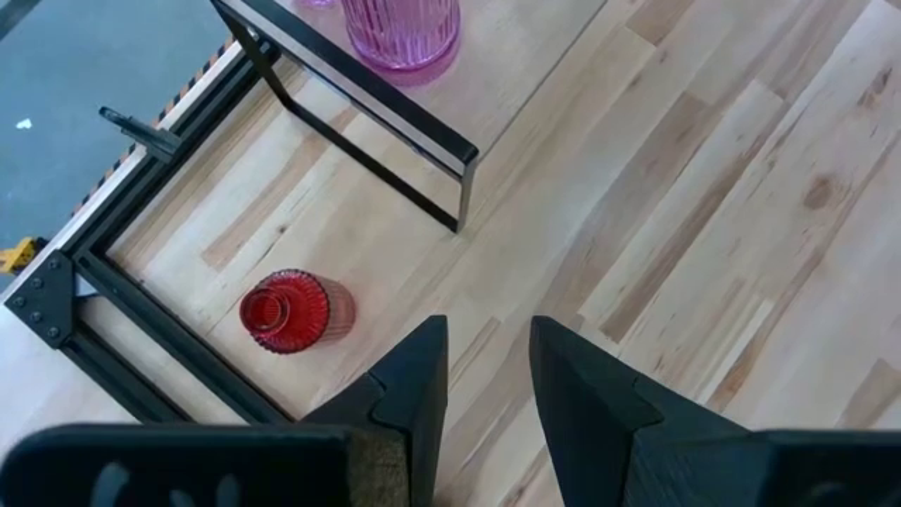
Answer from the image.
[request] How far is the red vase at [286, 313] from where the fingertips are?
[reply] It measures 0.209 m.
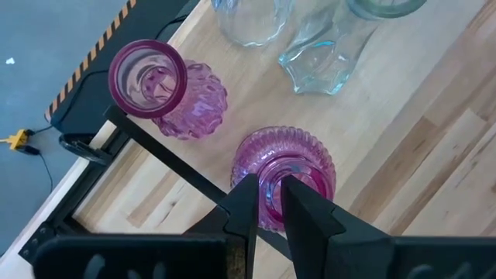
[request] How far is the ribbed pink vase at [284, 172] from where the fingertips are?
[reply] It measures 0.008 m.
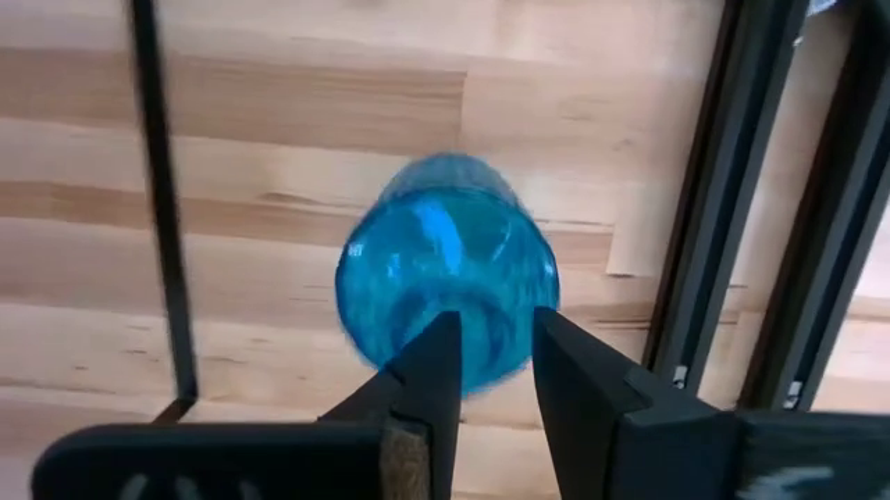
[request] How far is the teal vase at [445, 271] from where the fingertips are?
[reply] It measures 0.019 m.
